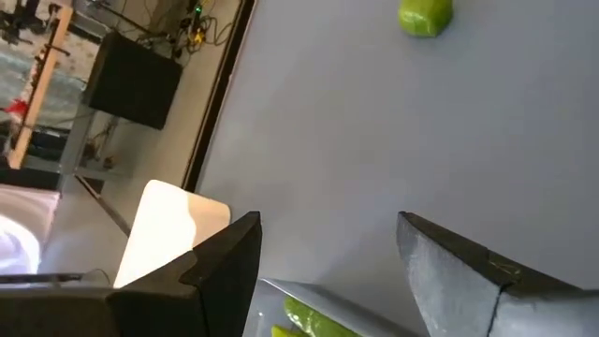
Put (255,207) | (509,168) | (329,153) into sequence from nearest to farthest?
(509,168)
(329,153)
(255,207)

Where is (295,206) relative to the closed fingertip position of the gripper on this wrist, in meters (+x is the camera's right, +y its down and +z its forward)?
(-0.019, 0.025, 0.276)

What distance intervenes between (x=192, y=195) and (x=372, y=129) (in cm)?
29.2

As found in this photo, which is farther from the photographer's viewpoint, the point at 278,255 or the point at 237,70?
the point at 237,70

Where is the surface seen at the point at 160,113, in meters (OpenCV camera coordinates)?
(-1.230, -0.504, 2.623)

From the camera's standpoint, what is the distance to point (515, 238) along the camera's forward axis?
234mm

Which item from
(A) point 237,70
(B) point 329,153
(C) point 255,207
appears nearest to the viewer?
(B) point 329,153

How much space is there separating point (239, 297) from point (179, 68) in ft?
9.855

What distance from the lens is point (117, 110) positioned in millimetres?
2359

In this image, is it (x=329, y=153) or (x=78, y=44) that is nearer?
(x=329, y=153)

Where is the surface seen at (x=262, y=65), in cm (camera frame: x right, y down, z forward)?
(-6.6, -17.7, 50.2)

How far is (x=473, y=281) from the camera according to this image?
6.5cm

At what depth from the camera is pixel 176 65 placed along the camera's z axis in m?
2.686

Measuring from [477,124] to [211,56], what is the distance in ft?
7.977

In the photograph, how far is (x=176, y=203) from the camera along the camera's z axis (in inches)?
19.04

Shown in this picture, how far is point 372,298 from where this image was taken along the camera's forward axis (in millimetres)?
295

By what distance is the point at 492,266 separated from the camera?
0.216 feet

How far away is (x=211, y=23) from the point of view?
8.286ft

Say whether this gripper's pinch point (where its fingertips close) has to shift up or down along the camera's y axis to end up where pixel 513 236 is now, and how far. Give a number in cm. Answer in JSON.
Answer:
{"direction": "down", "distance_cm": 3.1}

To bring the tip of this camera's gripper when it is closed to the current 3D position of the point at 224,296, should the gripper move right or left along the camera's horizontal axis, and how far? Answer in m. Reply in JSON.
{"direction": "left", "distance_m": 0.028}

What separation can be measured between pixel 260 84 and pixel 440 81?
28.6cm

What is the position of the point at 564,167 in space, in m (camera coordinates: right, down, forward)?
(0.197, -0.004, 0.225)

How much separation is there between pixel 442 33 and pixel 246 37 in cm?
35.9

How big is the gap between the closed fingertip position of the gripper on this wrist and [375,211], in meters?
0.216

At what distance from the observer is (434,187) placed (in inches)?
11.09

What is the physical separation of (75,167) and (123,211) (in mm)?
597
